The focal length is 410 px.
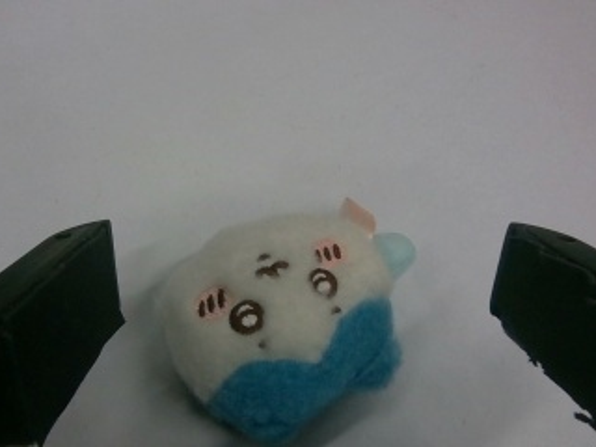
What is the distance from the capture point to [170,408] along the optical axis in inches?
4.47

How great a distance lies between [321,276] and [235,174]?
7.2cm

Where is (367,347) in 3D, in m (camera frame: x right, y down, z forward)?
(0.017, 0.031, 0.103)

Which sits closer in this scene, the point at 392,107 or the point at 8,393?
the point at 8,393

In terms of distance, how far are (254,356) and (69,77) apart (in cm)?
16.1

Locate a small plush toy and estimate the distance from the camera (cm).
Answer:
[287, 326], 9.7 cm

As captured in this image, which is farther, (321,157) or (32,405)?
(321,157)

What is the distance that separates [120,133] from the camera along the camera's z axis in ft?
0.54

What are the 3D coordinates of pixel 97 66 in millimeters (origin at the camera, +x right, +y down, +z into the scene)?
(-95, -75, 185)

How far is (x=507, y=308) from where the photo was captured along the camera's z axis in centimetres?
9.2

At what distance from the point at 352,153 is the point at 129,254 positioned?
0.10 m

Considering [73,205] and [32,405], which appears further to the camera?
[73,205]

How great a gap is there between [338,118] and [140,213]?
0.314 feet

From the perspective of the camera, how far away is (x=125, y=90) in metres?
0.18

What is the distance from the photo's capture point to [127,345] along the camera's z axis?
121mm

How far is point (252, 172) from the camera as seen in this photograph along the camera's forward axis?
0.16 metres

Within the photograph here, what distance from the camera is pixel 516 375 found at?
13.3 cm

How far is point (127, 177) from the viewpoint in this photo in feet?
0.50
